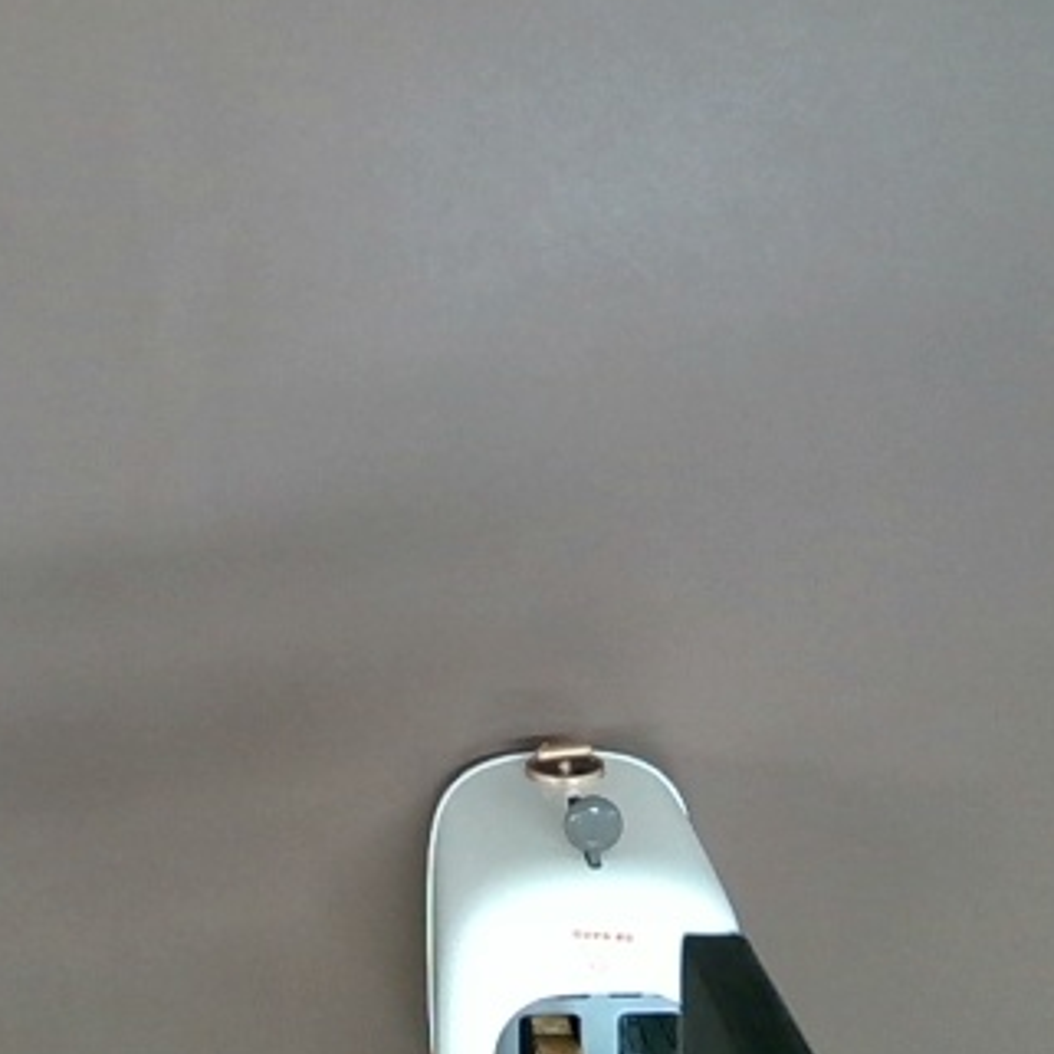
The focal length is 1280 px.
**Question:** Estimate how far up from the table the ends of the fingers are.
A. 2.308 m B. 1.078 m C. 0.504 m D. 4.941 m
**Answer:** C

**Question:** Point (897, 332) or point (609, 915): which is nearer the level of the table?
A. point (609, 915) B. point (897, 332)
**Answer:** B

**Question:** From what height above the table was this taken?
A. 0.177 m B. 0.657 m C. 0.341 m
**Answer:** B

